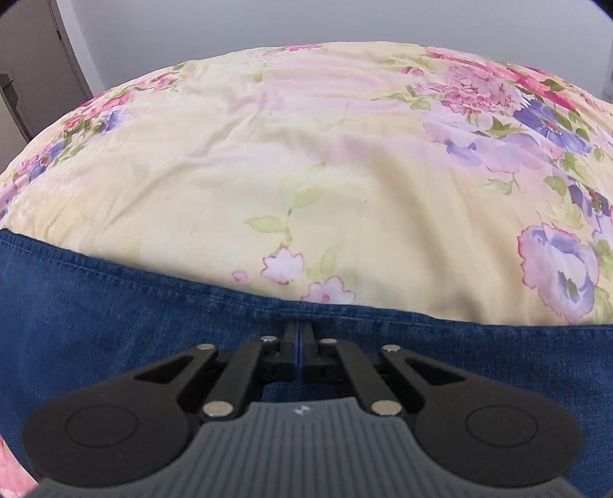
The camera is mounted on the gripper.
The surface at (x=437, y=228) — depth? No need to be exact. Answer in a sentence. Answer: By my estimate, the surface at (x=437, y=228) is 16 cm from the camera.
How far is the surface at (x=507, y=346) from where the picture was taken? No need to be exact. Tell me briefly. Answer: The surface at (x=507, y=346) sits 10 cm from the camera.
which one closer to camera, the surface at (x=416, y=231) or the surface at (x=524, y=341)? Answer in a sentence. Answer: Looking at the surface at (x=416, y=231) and the surface at (x=524, y=341), what sits nearer the lens is the surface at (x=524, y=341).
Depth to the surface at (x=214, y=97), please. No need to be exact. Answer in a sentence. Answer: In this image, the depth of the surface at (x=214, y=97) is roughly 33 cm.
is the surface at (x=236, y=266) closer than 10 cm to the camera Answer: no
